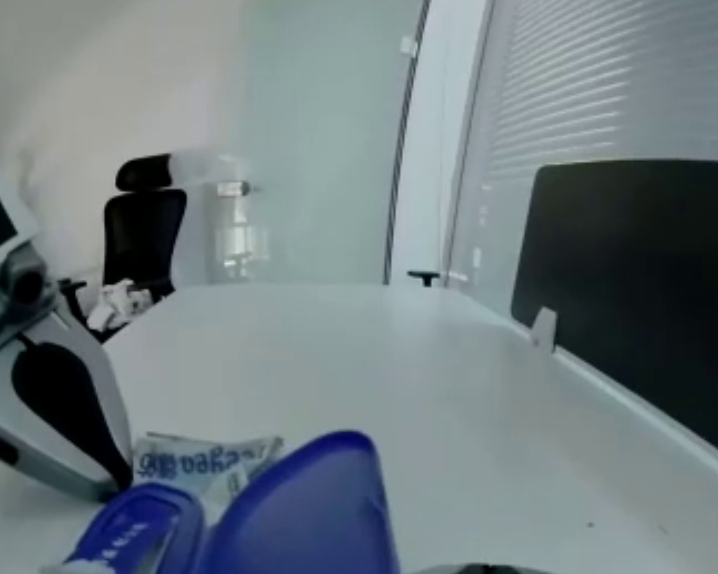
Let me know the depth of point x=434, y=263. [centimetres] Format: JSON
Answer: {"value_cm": 191.6}
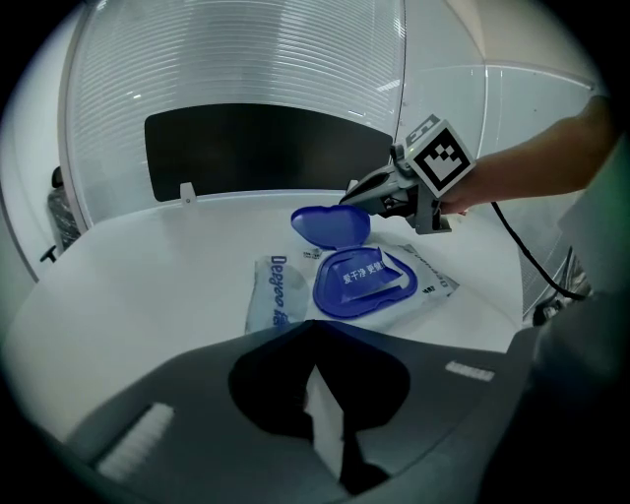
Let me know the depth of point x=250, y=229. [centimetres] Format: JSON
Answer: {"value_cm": 23.2}
